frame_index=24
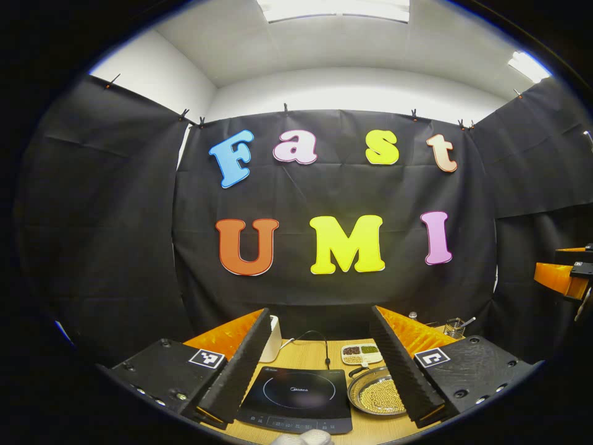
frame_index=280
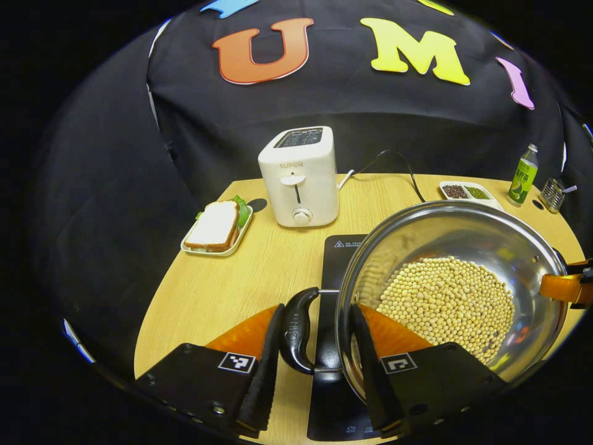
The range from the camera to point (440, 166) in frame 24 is 32.7 inches.
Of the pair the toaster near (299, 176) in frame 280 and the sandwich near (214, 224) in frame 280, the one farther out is the sandwich.
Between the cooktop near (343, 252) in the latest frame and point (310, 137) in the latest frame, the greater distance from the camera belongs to point (310, 137) in the latest frame.
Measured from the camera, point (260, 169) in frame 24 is 37.6 inches away.
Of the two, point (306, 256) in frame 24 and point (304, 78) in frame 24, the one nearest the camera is point (306, 256) in frame 24.
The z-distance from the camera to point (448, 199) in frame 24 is 31.0 inches.
